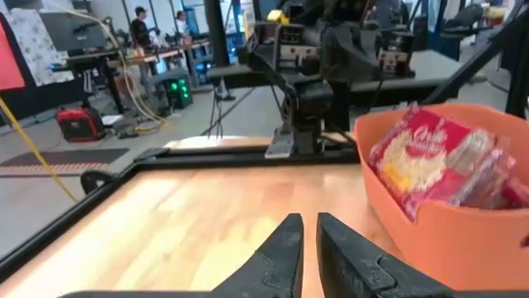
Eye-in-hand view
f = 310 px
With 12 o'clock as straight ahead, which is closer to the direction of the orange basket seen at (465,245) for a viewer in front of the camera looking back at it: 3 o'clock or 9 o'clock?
9 o'clock

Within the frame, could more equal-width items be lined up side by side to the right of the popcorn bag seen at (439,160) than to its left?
No

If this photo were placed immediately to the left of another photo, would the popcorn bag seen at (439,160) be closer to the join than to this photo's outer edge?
Yes

